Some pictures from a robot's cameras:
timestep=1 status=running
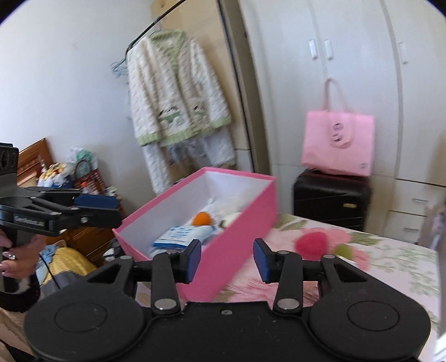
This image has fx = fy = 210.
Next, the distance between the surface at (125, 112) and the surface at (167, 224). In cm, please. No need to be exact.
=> 131
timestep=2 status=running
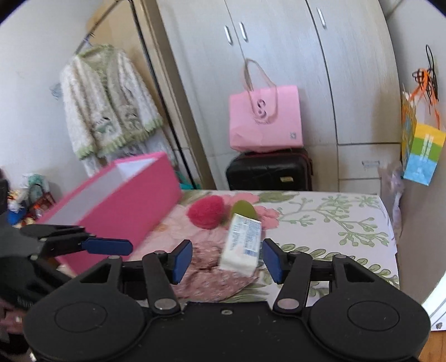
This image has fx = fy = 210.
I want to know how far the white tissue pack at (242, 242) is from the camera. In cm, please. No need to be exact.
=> 24
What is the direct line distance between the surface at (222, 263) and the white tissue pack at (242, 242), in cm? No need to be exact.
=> 3
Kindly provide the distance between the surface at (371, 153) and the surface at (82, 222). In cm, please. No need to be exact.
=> 108
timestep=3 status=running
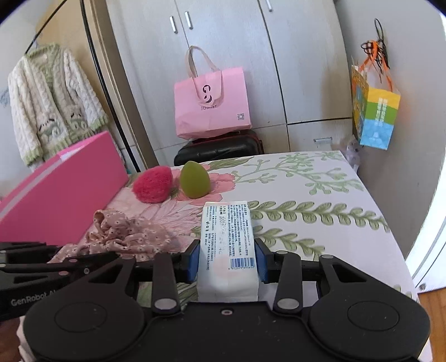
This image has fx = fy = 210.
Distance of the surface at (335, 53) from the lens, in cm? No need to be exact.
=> 66
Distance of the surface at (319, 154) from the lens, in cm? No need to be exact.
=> 29
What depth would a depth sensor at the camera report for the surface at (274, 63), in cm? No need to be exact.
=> 74
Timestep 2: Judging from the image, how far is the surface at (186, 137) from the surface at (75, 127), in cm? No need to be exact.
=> 68
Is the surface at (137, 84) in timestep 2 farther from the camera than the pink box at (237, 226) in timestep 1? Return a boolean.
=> true
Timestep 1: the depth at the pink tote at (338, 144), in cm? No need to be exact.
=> 76
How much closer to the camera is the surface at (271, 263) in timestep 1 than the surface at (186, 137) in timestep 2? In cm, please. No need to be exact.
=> 116
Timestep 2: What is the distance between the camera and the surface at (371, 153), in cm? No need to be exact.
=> 79
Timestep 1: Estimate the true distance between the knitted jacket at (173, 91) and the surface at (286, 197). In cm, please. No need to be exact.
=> 87
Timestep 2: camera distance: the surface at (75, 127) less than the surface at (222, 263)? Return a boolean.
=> false
